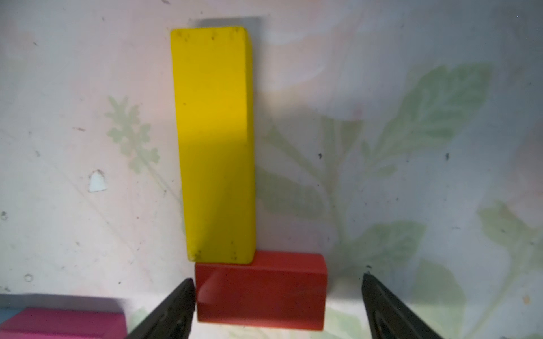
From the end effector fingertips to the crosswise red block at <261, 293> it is 1.0cm.
